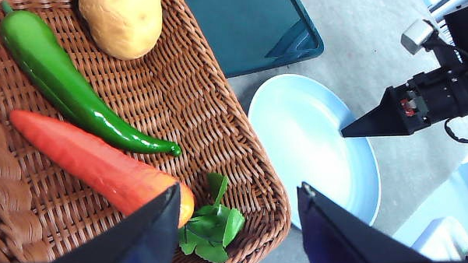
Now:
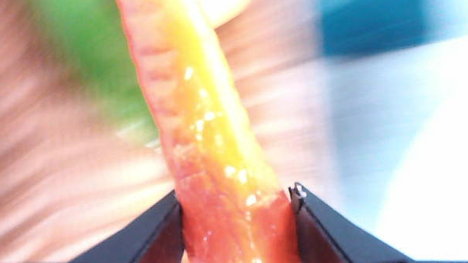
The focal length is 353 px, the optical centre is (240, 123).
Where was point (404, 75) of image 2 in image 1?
[314, 79]
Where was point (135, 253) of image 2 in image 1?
on the gripper
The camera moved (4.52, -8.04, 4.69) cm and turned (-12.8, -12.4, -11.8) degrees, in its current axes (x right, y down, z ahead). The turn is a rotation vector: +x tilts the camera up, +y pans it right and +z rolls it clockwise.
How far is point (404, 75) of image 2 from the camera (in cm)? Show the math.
Same point in image 1: (314, 79)
Lens distortion: small
Without the rotation = (314, 79) rotated by (12.8, 12.4, 11.8) degrees = (423, 16)
Parallax in y = 16 − 75 = -59 px
Pixels from centre = 16 − 123 = -107 px
Depth = (focal length × move down − pixels from centre × move ahead) ÷ parallax = (353 × (-8.04) − (-107) × 4.69) ÷ (-59) = (-2838.12 − (-501.83)) ÷ (-59) = -2336.29 ÷ (-59) = 39.6 cm
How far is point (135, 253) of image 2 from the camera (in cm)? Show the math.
Same point in image 1: it moves with the camera, so can't triangulate
Depth by eye ≈ 8.6 cm
